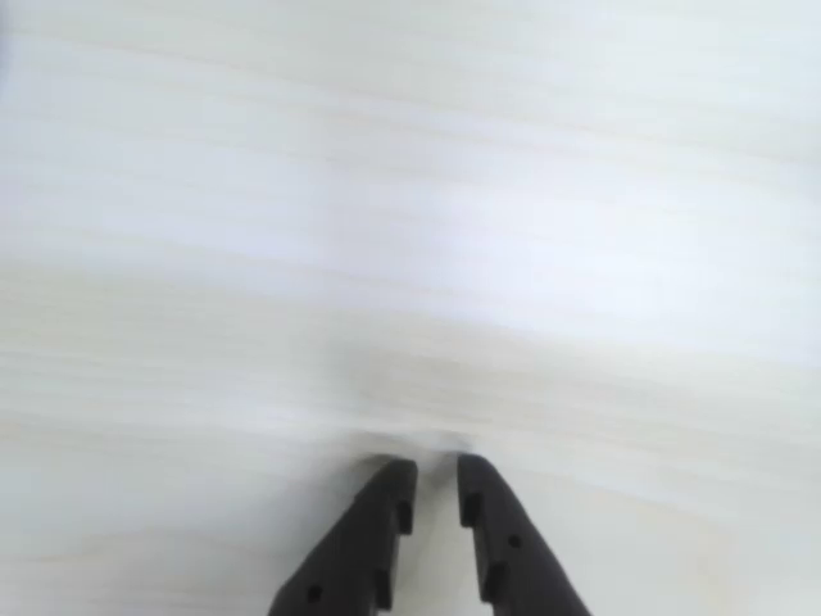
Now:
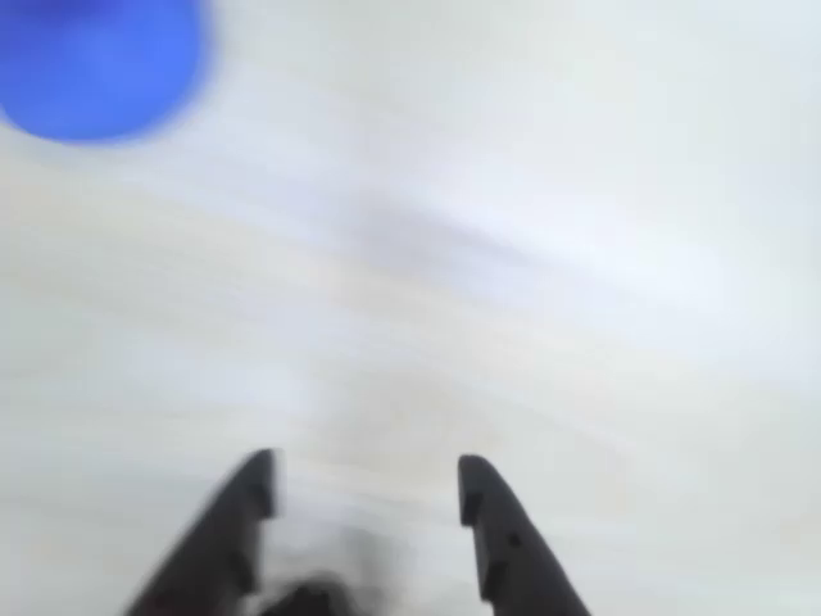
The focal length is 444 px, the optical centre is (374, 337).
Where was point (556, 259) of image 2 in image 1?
[545, 177]
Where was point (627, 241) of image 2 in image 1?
[635, 138]
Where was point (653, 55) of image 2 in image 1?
out of view
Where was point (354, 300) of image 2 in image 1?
[289, 276]
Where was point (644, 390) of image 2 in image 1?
[697, 331]
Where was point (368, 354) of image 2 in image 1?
[320, 344]
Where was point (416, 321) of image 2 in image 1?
[375, 290]
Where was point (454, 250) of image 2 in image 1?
[409, 189]
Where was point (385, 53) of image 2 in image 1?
out of view
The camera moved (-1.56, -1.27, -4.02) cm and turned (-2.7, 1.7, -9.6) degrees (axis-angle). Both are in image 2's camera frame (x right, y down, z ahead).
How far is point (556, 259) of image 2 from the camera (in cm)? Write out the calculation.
Same point in image 1: (545, 177)
Lens distortion: small
With the camera's turn undone = (545, 177) rotated by (2.7, -1.7, 9.6) degrees = (559, 185)
Disparity in y = 185 - 259 = -74 px
Pixels from centre = 185 - 337 = -152 px
Depth = (focal length * move down - pixels from centre * move ahead) / disparity = (444 * (-1.27) - (-152) * (-4.02)) / (-74) = (-563.88 - 611.04) / (-74) = -1174.92 / (-74) = 15.9 cm
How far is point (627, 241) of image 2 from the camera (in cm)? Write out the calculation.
Same point in image 1: (635, 138)
Lens distortion: small
With the camera's turn undone = (635, 138) rotated by (2.7, -1.7, 9.6) degrees = (654, 162)
Disparity in y = 162 - 241 = -79 px
Pixels from centre = 162 - 337 = -175 px
Depth = (focal length * move down - pixels from centre * move ahead) / disparity = (444 * (-1.27) - (-175) * (-4.02)) / (-79) = (-563.88 - 703.5) / (-79) = -1267.38 / (-79) = 16.0 cm
